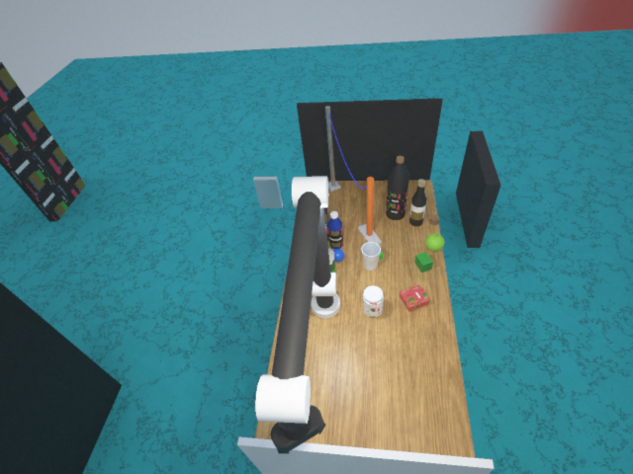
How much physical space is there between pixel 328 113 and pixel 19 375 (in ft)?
5.550

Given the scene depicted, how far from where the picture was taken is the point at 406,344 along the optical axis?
1324 millimetres

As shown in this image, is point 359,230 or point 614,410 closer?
point 359,230

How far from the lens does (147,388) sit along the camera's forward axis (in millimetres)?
2224

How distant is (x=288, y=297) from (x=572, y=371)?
78.75 inches

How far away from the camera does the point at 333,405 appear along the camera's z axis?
1.207 meters

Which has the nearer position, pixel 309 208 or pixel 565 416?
pixel 309 208

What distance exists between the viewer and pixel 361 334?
136.5 centimetres

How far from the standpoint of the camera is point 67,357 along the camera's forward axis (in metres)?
1.837

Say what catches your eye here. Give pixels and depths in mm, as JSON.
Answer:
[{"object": "box", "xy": [413, 297], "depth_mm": 1414}, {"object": "cup", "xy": [371, 250], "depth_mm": 1545}, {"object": "bottle", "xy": [397, 190], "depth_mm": 1601}]

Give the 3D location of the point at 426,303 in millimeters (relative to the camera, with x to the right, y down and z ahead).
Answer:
(408, 247, 1413)

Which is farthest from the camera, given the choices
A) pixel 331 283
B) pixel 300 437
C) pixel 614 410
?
pixel 614 410

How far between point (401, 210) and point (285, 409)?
1168mm

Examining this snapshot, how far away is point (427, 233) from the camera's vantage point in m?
1.661

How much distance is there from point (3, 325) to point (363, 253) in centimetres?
144.9

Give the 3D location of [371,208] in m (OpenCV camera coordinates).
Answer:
(0.222, -0.114, 1.544)

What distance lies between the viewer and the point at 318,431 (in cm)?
81.1

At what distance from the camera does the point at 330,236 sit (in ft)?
5.249
